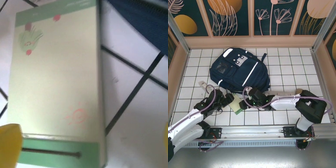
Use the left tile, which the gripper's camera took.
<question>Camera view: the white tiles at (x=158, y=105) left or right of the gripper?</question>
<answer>right</answer>
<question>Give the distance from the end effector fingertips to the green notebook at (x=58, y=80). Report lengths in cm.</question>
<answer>~6.1 centimetres</answer>
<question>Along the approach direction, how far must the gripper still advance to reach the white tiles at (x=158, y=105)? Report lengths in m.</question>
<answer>~0.030 metres</answer>
